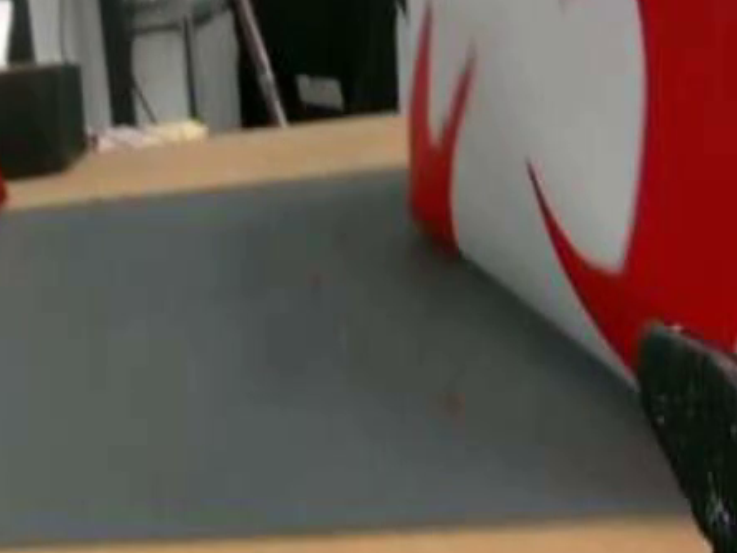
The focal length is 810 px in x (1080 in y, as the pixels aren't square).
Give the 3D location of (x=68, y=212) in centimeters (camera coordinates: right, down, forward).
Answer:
(-22.7, -3.6, 58.3)

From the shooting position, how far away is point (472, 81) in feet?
1.14

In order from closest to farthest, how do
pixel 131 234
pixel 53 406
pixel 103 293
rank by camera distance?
pixel 53 406
pixel 103 293
pixel 131 234

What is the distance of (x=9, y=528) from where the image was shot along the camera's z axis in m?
0.24

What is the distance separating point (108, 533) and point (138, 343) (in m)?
0.14

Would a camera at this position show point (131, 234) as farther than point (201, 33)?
No

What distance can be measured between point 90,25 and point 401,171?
94.1 centimetres

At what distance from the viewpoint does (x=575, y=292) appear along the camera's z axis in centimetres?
30.5

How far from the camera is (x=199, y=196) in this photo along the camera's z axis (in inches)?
23.39

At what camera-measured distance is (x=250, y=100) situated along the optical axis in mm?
2766

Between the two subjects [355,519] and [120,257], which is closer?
[355,519]

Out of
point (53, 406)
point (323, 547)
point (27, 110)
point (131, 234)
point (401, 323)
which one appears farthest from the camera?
point (27, 110)

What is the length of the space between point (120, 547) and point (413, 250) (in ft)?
0.83

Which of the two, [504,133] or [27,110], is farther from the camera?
[27,110]

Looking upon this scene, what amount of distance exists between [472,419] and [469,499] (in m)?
0.04

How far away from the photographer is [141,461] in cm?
27.5

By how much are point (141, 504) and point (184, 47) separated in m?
1.67

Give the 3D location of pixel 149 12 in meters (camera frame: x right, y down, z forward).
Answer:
(-0.501, -0.454, 1.795)

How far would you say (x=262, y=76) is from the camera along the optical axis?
2.63 metres

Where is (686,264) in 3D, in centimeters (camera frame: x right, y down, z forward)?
(8.8, -0.2, 24.6)

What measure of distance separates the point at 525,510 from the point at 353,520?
4.9 centimetres

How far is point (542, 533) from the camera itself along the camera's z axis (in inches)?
9.13

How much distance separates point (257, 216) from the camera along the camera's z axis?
539 mm
